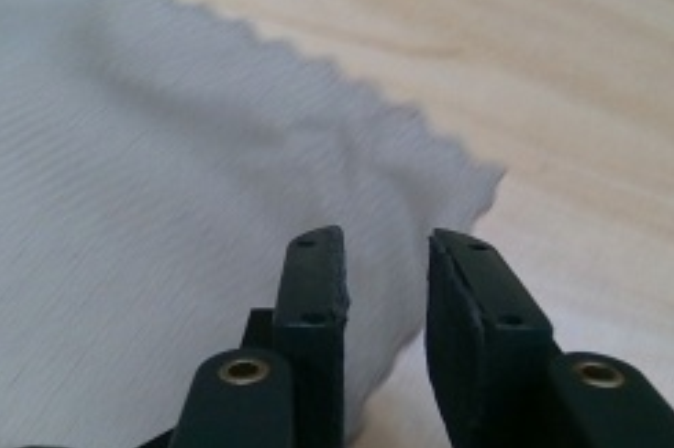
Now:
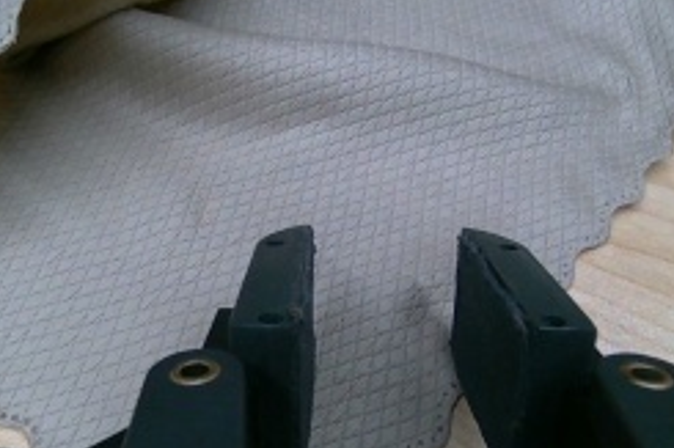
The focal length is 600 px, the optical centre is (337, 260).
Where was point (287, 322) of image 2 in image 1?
on the gripper
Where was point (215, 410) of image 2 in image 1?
on the gripper
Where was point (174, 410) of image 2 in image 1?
on the gripper
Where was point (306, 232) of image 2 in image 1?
on the gripper
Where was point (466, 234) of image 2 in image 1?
on the gripper
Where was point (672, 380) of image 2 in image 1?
on the gripper
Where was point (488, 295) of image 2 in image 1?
on the gripper
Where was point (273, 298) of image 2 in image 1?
on the gripper
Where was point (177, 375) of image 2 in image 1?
on the gripper
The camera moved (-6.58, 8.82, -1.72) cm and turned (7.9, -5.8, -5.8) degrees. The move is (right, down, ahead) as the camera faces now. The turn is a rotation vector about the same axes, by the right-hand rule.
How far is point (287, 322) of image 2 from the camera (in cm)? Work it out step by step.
In image 1: it moves with the camera, so can't triangulate
Depth by eye ≈ 7.0 cm
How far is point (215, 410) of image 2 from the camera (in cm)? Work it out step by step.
In image 1: it moves with the camera, so can't triangulate
Depth by eye ≈ 6.1 cm
